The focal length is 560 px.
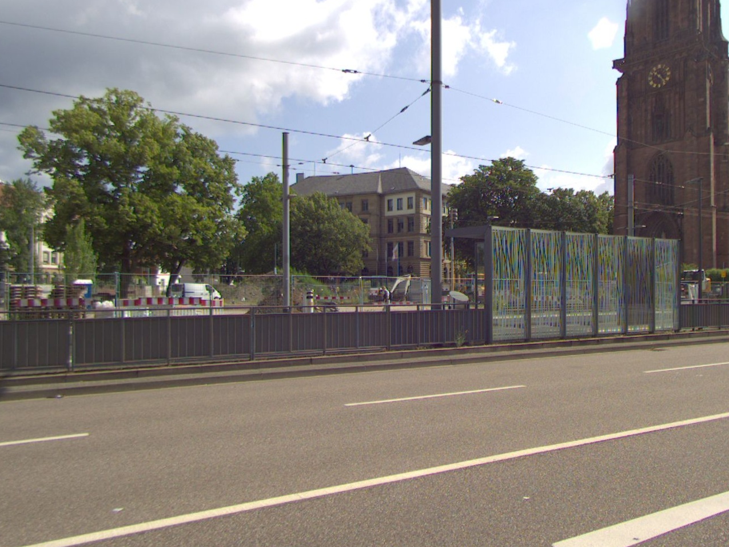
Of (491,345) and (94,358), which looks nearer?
(94,358)

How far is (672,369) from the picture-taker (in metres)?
9.40

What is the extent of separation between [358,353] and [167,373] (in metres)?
3.64

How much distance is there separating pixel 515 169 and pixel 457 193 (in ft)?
28.2

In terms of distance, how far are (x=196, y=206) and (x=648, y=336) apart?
49.6 meters

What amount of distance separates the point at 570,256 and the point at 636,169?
72.3 meters

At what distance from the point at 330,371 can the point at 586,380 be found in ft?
14.2

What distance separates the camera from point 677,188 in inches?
2855

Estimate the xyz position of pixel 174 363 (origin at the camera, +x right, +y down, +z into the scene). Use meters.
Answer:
(-3.19, 1.46, 9.84)

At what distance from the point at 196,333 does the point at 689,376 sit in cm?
832

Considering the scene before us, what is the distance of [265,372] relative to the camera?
9.95m

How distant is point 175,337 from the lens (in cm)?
997

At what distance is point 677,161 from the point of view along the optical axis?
238 ft

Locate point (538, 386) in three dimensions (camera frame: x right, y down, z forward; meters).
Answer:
(2.56, 1.60, 8.06)

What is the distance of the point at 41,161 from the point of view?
186ft

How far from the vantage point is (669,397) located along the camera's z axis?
6885 mm

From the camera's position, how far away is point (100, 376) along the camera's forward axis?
9191 millimetres

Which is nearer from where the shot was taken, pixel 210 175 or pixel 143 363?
pixel 143 363

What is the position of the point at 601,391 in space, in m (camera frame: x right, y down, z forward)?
(3.23, 1.54, 7.40)

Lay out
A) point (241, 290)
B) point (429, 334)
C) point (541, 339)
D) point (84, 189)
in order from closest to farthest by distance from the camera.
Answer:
point (429, 334) < point (541, 339) < point (84, 189) < point (241, 290)

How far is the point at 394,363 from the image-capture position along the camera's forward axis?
11135 millimetres

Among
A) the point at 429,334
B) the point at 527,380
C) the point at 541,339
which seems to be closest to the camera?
the point at 527,380
